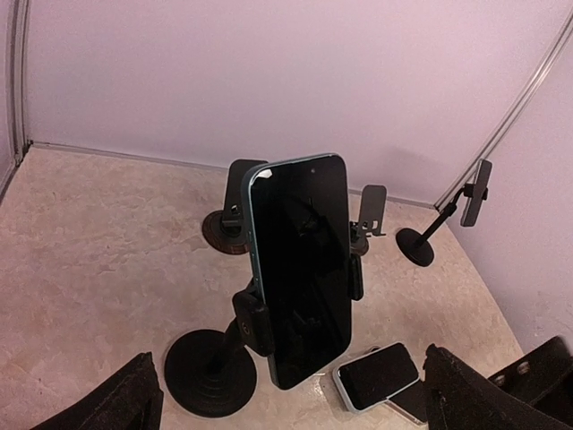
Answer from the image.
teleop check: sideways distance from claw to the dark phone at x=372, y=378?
Right by 12.1 centimeters.

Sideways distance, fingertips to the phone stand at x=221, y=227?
Left by 10.6 centimeters.

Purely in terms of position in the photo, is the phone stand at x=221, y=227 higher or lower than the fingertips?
Higher.

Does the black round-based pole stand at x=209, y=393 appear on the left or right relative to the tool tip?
Left.

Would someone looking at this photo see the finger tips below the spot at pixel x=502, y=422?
No.

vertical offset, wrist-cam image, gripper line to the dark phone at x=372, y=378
Down by 29.6 centimeters.

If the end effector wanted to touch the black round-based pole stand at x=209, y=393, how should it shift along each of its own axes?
Left by 8.8 centimeters, down by 23.0 centimeters, forward by 13.0 centimeters.

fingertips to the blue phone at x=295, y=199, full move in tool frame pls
Right by 0.4 centimeters, up by 2.2 centimeters, forward by 9.1 centimeters.

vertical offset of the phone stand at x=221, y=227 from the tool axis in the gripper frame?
Down by 15.4 centimeters.

